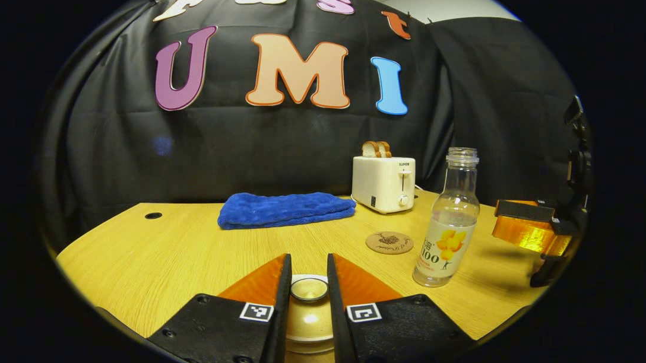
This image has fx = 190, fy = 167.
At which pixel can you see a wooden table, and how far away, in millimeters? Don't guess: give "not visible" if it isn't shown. x=168, y=248, 239 mm
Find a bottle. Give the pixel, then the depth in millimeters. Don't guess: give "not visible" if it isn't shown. x=446, y=236, 159 mm
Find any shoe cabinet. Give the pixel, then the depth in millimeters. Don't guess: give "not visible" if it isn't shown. not visible
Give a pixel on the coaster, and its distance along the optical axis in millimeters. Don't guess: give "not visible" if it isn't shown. x=389, y=242, 312 mm
